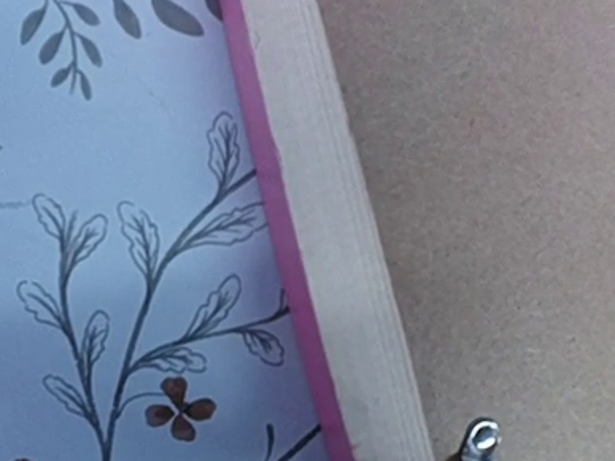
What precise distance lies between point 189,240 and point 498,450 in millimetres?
75

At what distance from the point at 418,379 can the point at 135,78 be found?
0.267 feet

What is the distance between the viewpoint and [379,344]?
85 mm

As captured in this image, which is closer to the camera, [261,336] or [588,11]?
[261,336]

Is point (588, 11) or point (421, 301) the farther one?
point (588, 11)

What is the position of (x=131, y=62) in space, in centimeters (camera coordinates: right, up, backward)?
(-3.6, 3.4, -10.3)

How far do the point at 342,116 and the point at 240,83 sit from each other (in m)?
0.03

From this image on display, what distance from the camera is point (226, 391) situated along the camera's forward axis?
3.86 inches

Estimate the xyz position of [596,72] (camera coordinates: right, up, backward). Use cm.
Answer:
(7.2, 4.1, -12.0)

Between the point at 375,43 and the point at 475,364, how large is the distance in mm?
68

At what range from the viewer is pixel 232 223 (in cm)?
10.3

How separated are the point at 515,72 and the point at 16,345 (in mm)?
119

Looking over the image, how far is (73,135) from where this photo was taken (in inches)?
3.87

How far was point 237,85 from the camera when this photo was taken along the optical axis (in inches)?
4.12

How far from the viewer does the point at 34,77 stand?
98 mm

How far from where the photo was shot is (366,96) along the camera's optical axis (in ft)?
0.34

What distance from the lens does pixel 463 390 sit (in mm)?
101

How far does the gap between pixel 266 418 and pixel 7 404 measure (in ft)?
0.17

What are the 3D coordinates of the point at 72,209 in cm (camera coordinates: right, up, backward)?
(-4.5, 0.4, -9.6)

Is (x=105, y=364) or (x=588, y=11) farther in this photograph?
(x=588, y=11)

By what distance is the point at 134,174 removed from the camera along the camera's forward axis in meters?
0.10
